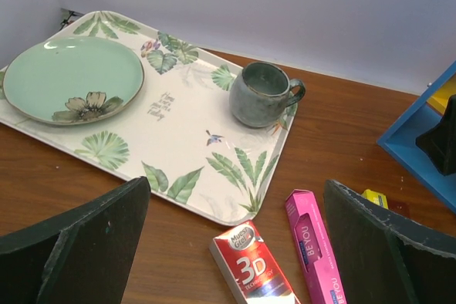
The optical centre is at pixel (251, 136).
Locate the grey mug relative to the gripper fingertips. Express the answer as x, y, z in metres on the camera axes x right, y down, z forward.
(0.031, -0.078, 0.310)
